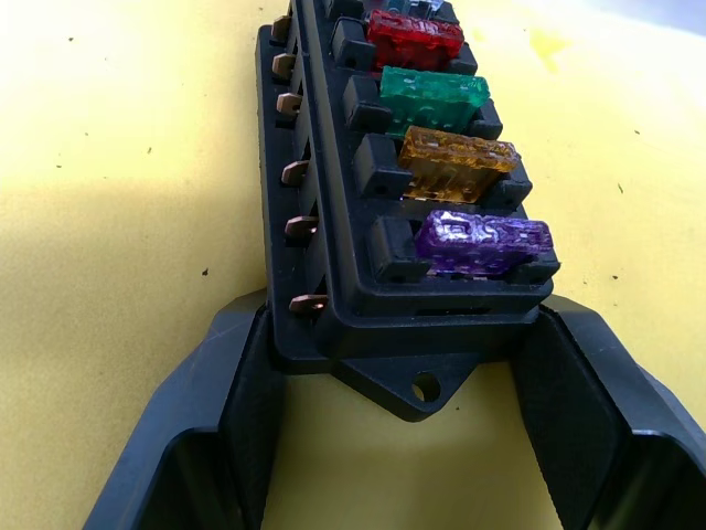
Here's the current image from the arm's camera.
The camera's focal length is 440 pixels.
- point [342, 272]-point [268, 152] closer to camera: point [342, 272]
- camera-to-point [589, 474] distance: 6.3 centimetres
- viewer distance to point [303, 309]: 7.5 centimetres
- point [215, 63] camera depth: 12.6 centimetres
